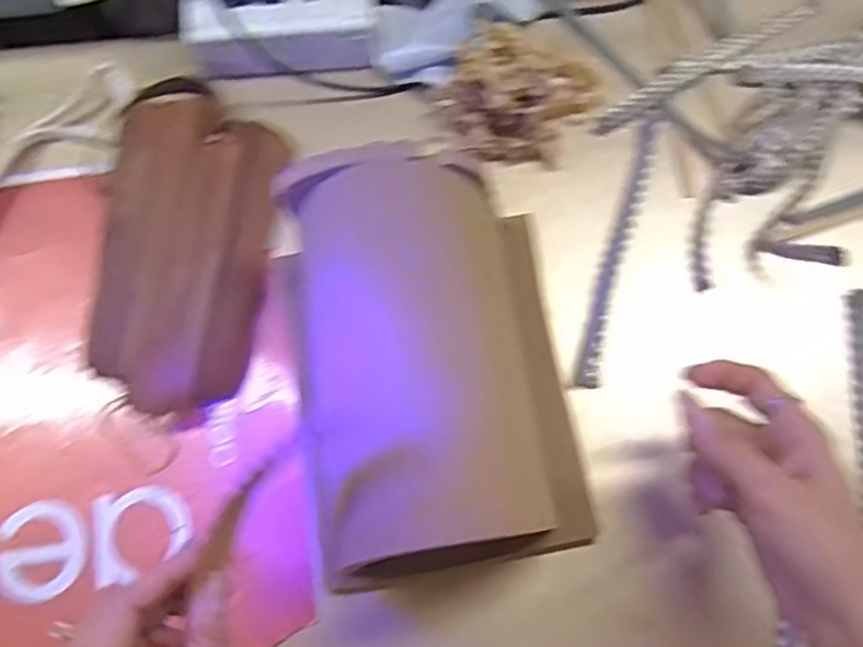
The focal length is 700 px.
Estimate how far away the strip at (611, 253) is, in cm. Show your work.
Endpoints: (649, 117), (583, 390)
Actual size ≈ 18.1 cm
Size in pixels = √((649 - 583)² + (390 - 117)²) = 281 px
Distance from the camera = focal length × actual size / size in pixels = 700 × 18.1 / 281 = 45.1 cm
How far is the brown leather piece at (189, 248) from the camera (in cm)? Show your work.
Endpoints: (210, 89), (146, 417)
Actual size ≈ 20.8 cm
Size in pixels = √((210 - 146)² + (417 - 89)²) = 334 px
Distance from the camera = focal length × actual size / size in pixels = 700 × 20.8 / 334 = 43.6 cm
